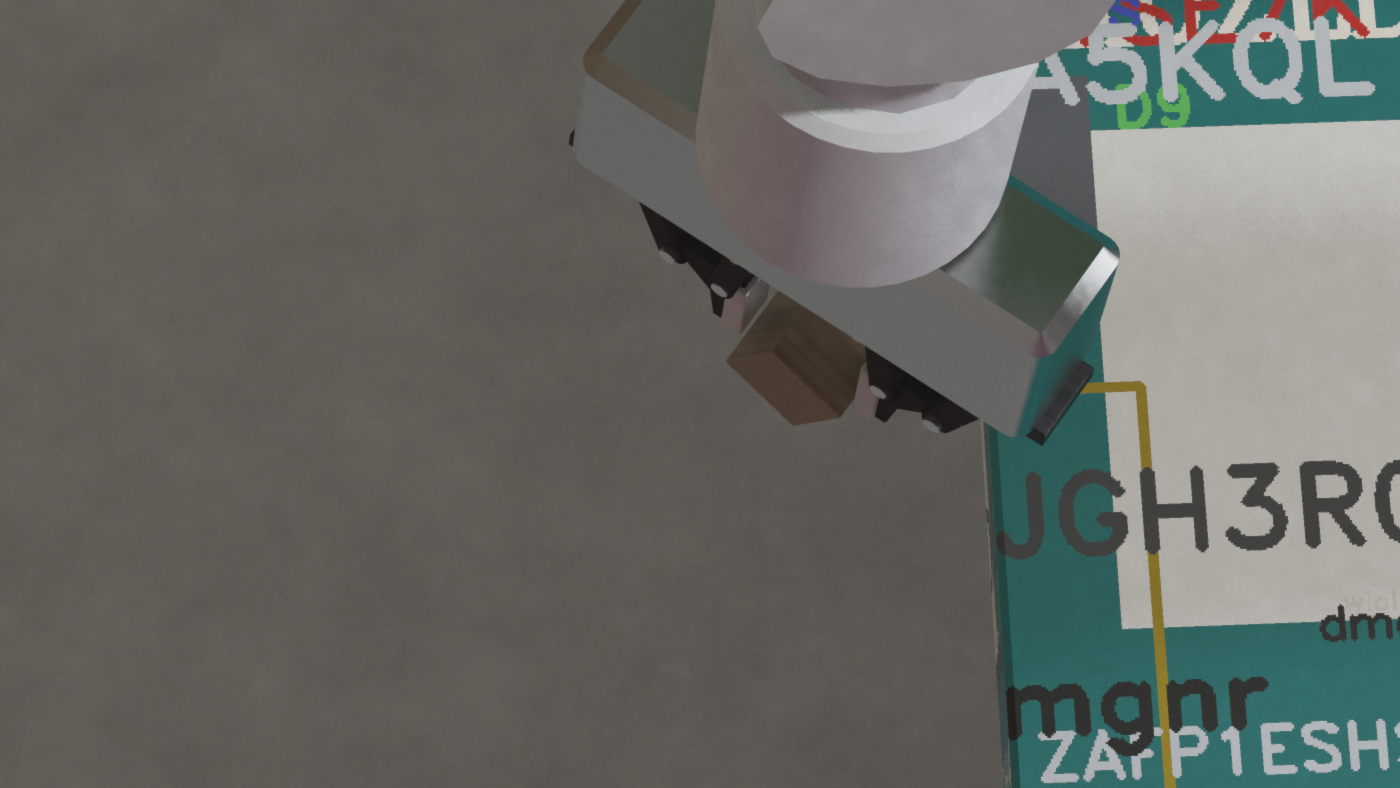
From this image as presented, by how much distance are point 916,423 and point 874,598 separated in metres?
0.076

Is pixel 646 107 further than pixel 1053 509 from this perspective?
No

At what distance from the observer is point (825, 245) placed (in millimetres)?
1348

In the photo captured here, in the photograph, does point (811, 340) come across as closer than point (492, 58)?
Yes

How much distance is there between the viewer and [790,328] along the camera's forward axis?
1.471m

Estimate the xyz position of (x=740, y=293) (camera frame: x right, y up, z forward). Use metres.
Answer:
(0.010, 0.024, 1.466)

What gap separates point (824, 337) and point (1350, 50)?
210 mm

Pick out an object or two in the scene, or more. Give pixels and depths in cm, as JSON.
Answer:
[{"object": "cube", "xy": [799, 362], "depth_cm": 147.1}]

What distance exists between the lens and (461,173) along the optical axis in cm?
250.9

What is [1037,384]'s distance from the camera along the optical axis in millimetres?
1385

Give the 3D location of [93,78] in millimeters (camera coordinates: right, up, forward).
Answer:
(-247, 128, 2522)

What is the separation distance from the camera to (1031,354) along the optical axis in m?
1.370

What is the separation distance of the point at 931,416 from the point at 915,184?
0.474 feet

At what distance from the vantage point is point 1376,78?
1.609 m

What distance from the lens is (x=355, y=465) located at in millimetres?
2464

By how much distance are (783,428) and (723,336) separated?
0.151 ft

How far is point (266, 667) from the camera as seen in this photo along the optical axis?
95.83 inches

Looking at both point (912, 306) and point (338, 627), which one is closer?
point (912, 306)
